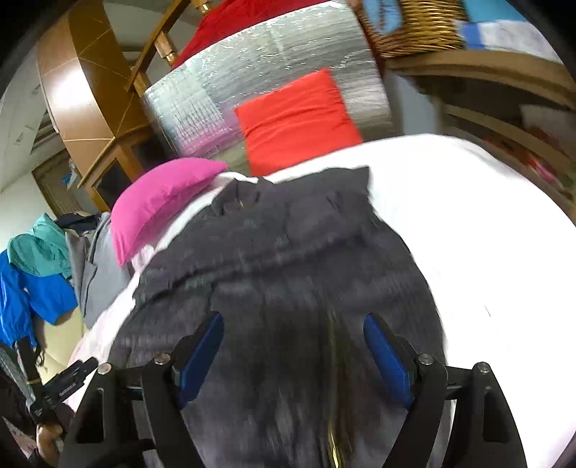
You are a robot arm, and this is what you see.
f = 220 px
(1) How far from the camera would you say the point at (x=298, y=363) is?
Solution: 17.8 cm
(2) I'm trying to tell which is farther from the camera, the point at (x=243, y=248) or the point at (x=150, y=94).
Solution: the point at (x=150, y=94)
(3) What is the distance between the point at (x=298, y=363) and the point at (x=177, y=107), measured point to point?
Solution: 105.7 cm
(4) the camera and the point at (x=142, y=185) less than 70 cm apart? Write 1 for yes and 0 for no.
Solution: 1
